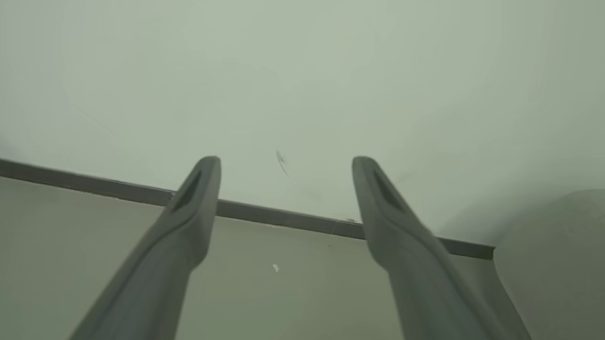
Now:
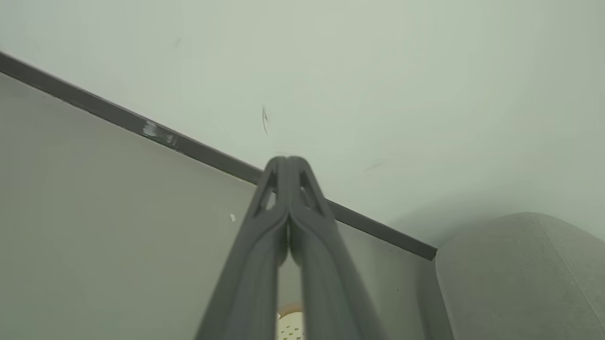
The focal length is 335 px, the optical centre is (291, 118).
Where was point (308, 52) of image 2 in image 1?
[305, 90]
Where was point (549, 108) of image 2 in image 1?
[568, 79]
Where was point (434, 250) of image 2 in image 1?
[491, 249]
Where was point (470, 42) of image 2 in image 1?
[464, 38]
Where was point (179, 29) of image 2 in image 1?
[179, 102]
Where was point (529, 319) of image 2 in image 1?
out of view
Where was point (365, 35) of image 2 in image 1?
[356, 60]
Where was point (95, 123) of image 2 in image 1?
[126, 207]
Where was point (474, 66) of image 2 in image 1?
[475, 59]
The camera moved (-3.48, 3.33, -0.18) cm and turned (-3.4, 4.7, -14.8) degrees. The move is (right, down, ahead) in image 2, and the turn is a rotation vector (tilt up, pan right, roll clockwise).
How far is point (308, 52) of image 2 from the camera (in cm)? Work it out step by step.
Same point in image 1: (305, 90)
Lens distortion: small
With the camera's turn undone = (305, 90) rotated by (3.4, -4.7, 14.8) degrees = (287, 71)
Parallax in x = 287 - 308 = -21 px
Pixels from centre = 287 - 291 = -4 px
Depth = (focal length * move right - pixels from centre * move ahead) / parallax = (335 * (-3.48) - (-4) * (-0.18)) / (-21) = (-1165.8 - 0.72) / (-21) = -1166.52 / (-21) = 55.5 cm
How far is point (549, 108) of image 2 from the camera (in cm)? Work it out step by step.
Same point in image 1: (568, 79)
Lens distortion: too large to triangulate
Depth by eye ~ 57.8 cm
